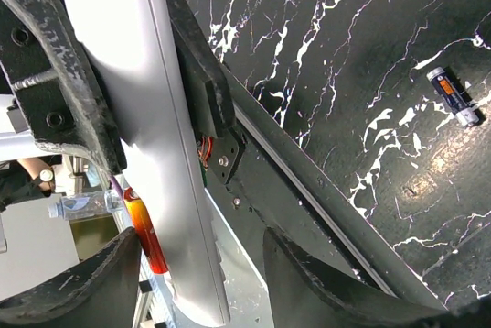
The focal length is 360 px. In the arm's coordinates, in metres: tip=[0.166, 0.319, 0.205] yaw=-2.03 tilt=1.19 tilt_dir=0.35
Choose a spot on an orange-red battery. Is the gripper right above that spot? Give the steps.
Orange-red battery: at (136, 208)
Going straight down, the gripper lands at: (452, 192)
Error right in the image ≈ 0.016 m (measured parallel to the ground, though from here the point appears left of the landing spot)
Error up in the image ≈ 0.018 m (measured parallel to the ground, though from here the point appears below the landing spot)
Image right, in the arm's axes = (cos(yaw), sin(yaw)) = (cos(-2.03), sin(-2.03)) = (-0.443, -0.896)
Image up, in the arm's axes = (-sin(yaw), cos(yaw)) = (0.896, -0.443)
Move = error right · image right + error up · image up = 0.016 · (-0.443, -0.896) + 0.018 · (0.896, -0.443) = (0.009, -0.022) m
New position = tip + move = (0.166, 0.319) + (0.009, -0.022) = (0.175, 0.297) m
Distance to move = √(0.009² + (-0.022)²) = 0.024 m
Lined up (within 0.02 m)? 0.024 ≥ 0.02, so no
